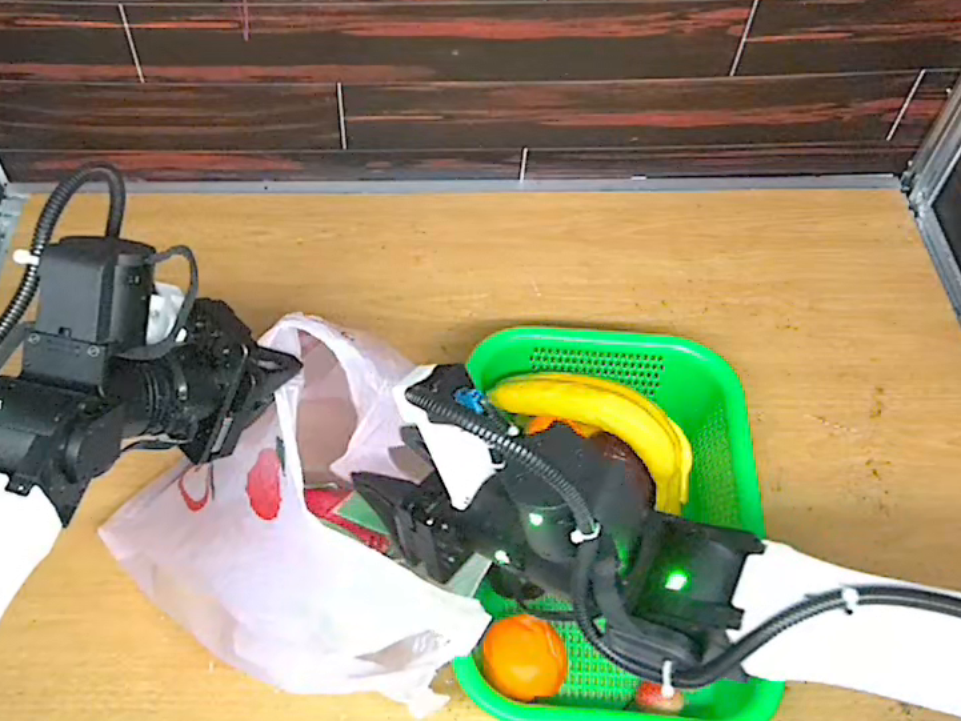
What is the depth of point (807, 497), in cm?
96.0
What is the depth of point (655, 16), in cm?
104.9
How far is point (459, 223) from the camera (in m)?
1.183
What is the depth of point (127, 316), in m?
0.579
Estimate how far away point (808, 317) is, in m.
1.101
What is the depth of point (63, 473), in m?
0.513
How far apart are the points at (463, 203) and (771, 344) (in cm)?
41.0
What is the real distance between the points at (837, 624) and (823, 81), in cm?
78.5
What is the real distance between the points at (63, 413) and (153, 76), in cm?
68.4
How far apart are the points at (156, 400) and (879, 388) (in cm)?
78.9
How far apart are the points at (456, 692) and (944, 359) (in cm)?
68.7
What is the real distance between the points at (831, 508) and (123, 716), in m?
0.687
